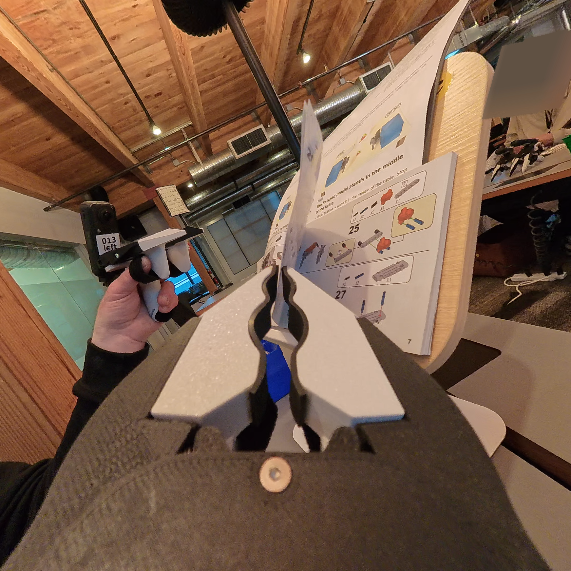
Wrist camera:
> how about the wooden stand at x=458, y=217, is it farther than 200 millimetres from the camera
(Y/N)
N
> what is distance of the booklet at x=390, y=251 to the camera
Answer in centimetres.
It's about 18.6 centimetres away.
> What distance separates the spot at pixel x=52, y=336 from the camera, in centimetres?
The camera is 75.5 centimetres from the spot at pixel x=52, y=336.
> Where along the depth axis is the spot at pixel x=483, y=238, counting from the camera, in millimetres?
2101 millimetres, roughly.
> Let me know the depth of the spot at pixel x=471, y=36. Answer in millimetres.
Its depth is about 5009 millimetres.
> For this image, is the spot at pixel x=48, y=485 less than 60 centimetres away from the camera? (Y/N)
Y
